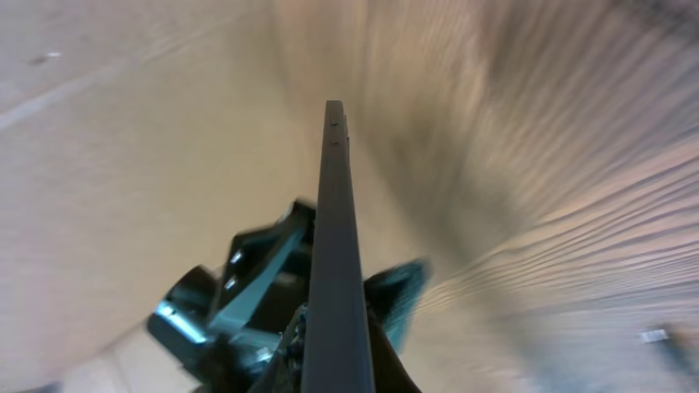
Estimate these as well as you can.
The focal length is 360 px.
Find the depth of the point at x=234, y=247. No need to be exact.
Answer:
25 cm
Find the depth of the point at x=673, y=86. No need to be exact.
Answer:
16 cm
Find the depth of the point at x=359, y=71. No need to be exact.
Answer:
35 cm
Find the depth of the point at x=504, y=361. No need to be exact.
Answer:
53 cm
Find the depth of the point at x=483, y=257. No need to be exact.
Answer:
39 cm
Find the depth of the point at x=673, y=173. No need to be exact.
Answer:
18 cm
